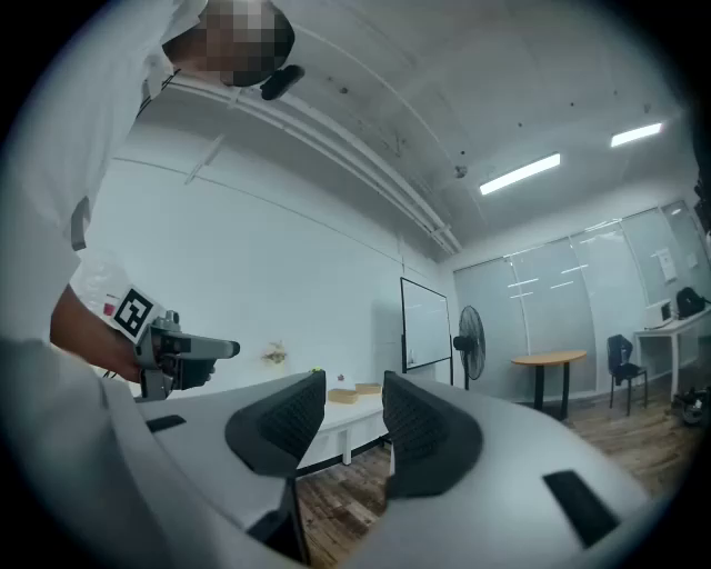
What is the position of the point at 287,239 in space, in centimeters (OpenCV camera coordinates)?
(-56.5, -40.2, 127.4)

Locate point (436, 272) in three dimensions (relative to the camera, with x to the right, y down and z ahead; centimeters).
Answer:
(160.8, -32.0, 316.6)

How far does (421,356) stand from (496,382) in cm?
181.5

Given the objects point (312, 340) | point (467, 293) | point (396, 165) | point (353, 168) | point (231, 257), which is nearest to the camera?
point (231, 257)

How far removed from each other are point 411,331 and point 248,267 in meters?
1.51

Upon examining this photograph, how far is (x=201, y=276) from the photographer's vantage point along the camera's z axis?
812mm

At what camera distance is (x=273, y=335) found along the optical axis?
1.04m

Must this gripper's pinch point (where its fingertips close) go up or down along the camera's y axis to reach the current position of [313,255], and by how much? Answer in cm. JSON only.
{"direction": "up", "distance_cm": 34.7}

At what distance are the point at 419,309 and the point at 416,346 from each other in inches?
16.29

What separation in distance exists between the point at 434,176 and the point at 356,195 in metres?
1.61

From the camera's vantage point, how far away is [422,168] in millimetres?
2343

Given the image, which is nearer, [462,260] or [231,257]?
[231,257]

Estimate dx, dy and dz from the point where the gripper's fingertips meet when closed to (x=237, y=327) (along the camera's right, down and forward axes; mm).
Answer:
(-738, 188, 793)

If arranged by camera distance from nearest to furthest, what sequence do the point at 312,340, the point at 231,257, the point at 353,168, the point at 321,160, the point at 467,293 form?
the point at 231,257, the point at 312,340, the point at 353,168, the point at 321,160, the point at 467,293

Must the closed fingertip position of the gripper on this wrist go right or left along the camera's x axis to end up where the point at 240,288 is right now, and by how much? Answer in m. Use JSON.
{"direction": "left", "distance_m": 0.754}

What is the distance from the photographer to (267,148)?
4.263 ft

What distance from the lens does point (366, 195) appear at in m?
2.20

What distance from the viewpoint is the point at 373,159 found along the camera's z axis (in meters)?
1.42

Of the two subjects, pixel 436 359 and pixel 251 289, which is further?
pixel 436 359

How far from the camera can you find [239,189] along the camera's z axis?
106.7 cm

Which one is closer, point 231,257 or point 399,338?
point 231,257

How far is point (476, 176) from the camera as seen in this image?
7.276ft

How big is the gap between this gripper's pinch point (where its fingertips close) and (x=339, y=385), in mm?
1361

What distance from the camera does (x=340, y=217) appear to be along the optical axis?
68.80 inches

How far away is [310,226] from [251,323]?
3.215ft

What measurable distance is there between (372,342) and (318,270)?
875mm

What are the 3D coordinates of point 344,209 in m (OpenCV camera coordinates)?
(-0.133, -0.922, 1.827)
